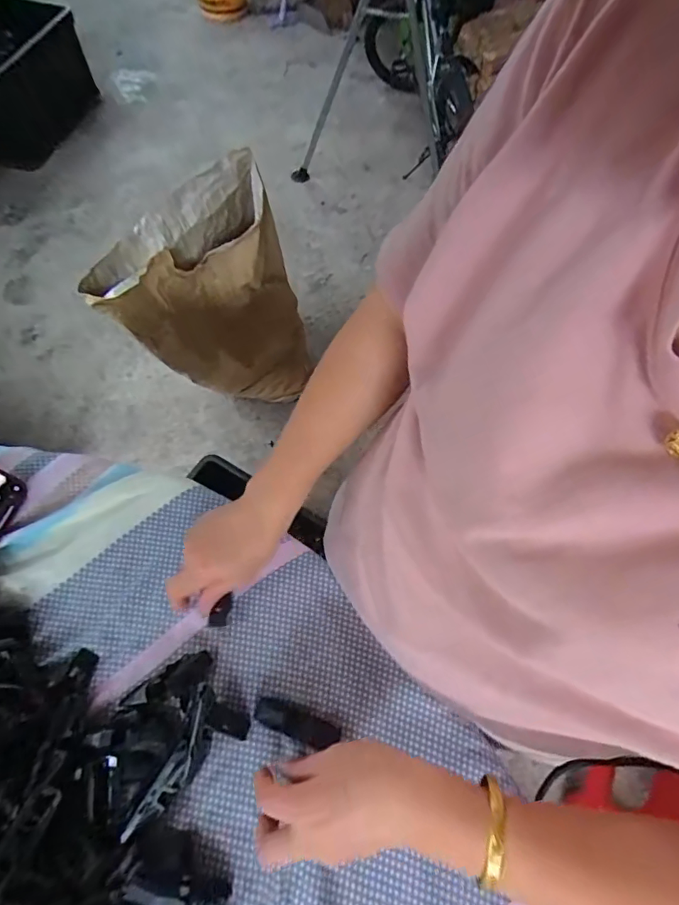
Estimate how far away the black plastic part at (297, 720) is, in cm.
40.4
